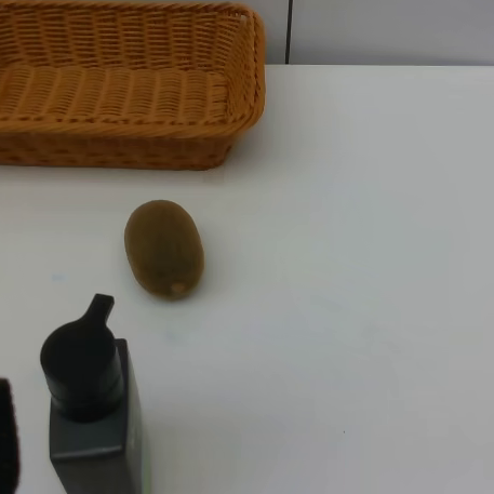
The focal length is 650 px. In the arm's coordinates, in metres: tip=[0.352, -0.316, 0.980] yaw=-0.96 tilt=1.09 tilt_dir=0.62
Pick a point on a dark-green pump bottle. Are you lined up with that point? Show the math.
Dark-green pump bottle: pixel (89, 408)
Where the gripper would land if it went straight down: below the picture
Error right in the picture ~ -0.070 m
Error up in the picture ~ 0.069 m
Picture right, in the arm's axes = (cos(yaw), sin(yaw)) = (cos(-0.96), sin(-0.96)) = (0.574, -0.819)
Picture up, in the arm's axes = (-sin(yaw), cos(yaw)) = (0.819, 0.574)
Move = error right * picture right + error up * picture up = -0.070 * (0.574, -0.819) + 0.069 * (0.819, 0.574) = (0.016, 0.097) m
Target = tip + move = (0.352, -0.316) + (0.016, 0.097) = (0.368, -0.219) m
Distance to move = sqrt(0.016**2 + 0.097**2) = 0.098 m
Lined up (within 0.02 m)? 0.098 >= 0.02, so no
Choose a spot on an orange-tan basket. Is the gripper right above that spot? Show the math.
Orange-tan basket: pixel (78, 147)
Where the gripper would land if it went straight down: below the picture
Error right in the picture ~ -0.138 m
Error up in the picture ~ 0.345 m
Picture right, in the arm's axes = (cos(yaw), sin(yaw)) = (cos(-0.96), sin(-0.96)) = (0.574, -0.819)
Picture up, in the arm's axes = (-sin(yaw), cos(yaw)) = (0.819, 0.574)
Move = error right * picture right + error up * picture up = -0.138 * (0.574, -0.819) + 0.345 * (0.819, 0.574) = (0.203, 0.311) m
Target = tip + move = (0.352, -0.316) + (0.203, 0.311) = (0.555, -0.005) m
Distance to move = sqrt(0.203**2 + 0.311**2) = 0.371 m
Lined up (within 0.02 m)? 0.371 >= 0.02, so no
